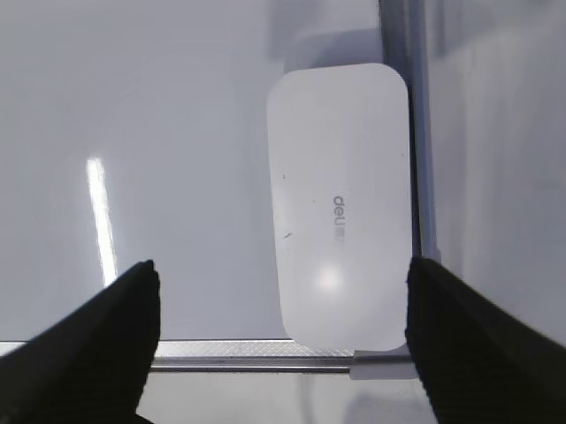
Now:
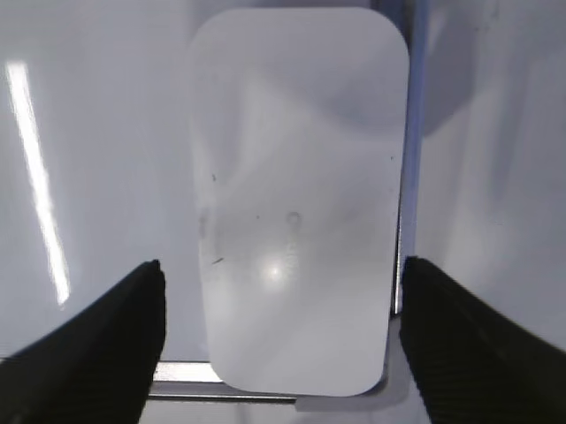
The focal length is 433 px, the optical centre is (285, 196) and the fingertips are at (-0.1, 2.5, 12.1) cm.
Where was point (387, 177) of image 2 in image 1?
[400, 167]
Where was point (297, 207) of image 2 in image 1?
[339, 191]
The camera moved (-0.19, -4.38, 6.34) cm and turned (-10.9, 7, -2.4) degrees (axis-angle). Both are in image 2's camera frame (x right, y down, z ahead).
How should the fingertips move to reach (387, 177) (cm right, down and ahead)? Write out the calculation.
Same point in image 1: (400, 167)
Lens distortion: small
With the camera's turn undone = (400, 167) rotated by (10.9, -7, 2.4) degrees = (350, 88)
Disparity in y = 88 − 177 = -89 px
Pixels from centre = 88 − 196 = -108 px
Depth = (focal length × move down − pixels from centre × move ahead) ÷ disparity = (433 × (-4.38) − (-108) × 6.34) ÷ (-89) = (-1896.54 − (-684.72)) ÷ (-89) = -1211.82 ÷ (-89) = 13.6 cm
Right of the camera = (x − centre x) × depth ÷ focal length = (387 − 285) × 13.6 ÷ 433 = 3.2 cm
Down from the camera = (y − centre y) × depth ÷ focal length = (177 − 196) × 13.6 ÷ 433 = -0.6 cm
Offset = (right, down, depth) − fingertips = (3.2, -0.6, 13.6) − (-0.1, 2.5, 12.1) = (3.3, -3.1, 1.5) cm
Would closing now pinch that exact spot? no
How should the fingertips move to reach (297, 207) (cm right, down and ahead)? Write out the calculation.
Same point in image 1: (339, 191)
Lens distortion: small
With the camera's turn undone = (339, 191) rotated by (10.9, -7, 2.4) degrees = (288, 109)
Disparity in y = 109 − 207 = -98 px
Pixels from centre = 109 − 196 = -87 px
Depth = (focal length × move down − pixels from centre × move ahead) ÷ disparity = (433 × (-4.38) − (-87) × 6.34) ÷ (-98) = (-1896.54 − (-551.58)) ÷ (-98) = -1344.96 ÷ (-98) = 13.7 cm
Right of the camera = (x − centre x) × depth ÷ focal length = (297 − 285) × 13.7 ÷ 433 = 0.4 cm
Down from the camera = (y − centre y) × depth ÷ focal length = (207 − 196) × 13.7 ÷ 433 = 0.3 cm
Offset = (right, down, depth) − fingertips = (0.4, 0.3, 13.7) − (-0.1, 2.5, 12.1) = (0.5, -2.2, 1.6) cm
Would closing now pinch that exact spot? no
